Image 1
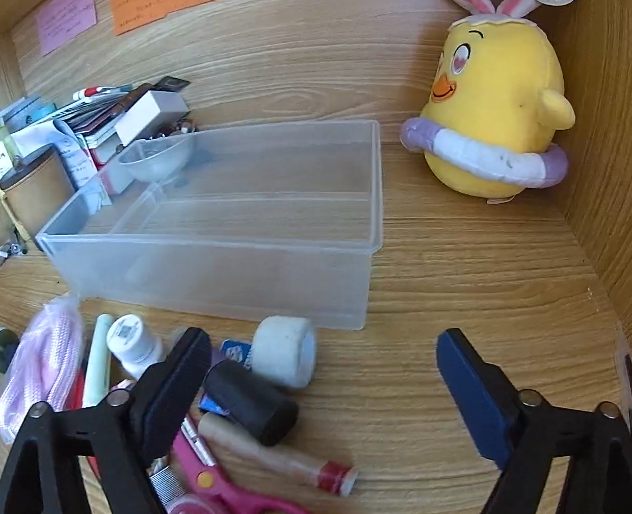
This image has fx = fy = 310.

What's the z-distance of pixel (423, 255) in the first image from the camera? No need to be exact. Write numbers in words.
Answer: twenty-three centimetres
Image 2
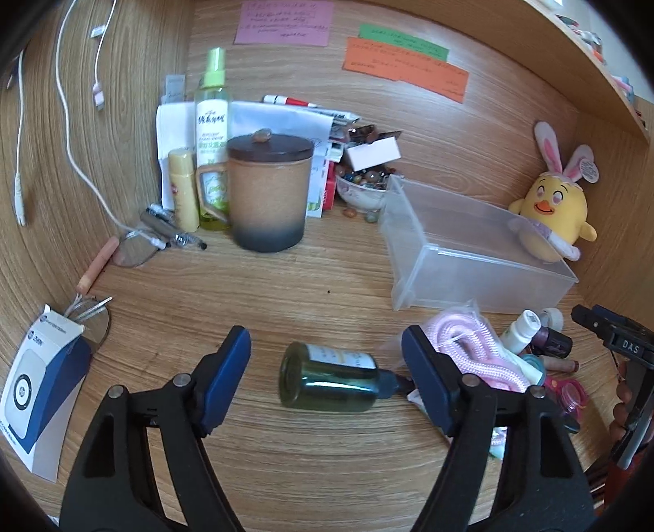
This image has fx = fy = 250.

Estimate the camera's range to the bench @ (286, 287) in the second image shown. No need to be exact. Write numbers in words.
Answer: twenty-four centimetres
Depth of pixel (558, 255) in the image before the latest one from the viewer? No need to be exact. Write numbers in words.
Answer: twenty-one centimetres
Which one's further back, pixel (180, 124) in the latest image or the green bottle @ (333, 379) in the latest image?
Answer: pixel (180, 124) in the latest image
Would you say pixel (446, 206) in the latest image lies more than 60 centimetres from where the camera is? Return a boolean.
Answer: false
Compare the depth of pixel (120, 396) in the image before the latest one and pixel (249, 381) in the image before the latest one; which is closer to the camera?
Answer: pixel (120, 396) in the image before the latest one
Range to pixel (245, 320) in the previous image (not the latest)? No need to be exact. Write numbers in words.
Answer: twenty-one centimetres
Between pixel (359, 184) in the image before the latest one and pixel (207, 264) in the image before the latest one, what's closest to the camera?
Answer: pixel (207, 264) in the image before the latest one
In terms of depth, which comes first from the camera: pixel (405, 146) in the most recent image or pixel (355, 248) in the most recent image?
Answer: pixel (355, 248) in the most recent image
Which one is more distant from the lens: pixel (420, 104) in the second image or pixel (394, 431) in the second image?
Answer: pixel (420, 104) in the second image
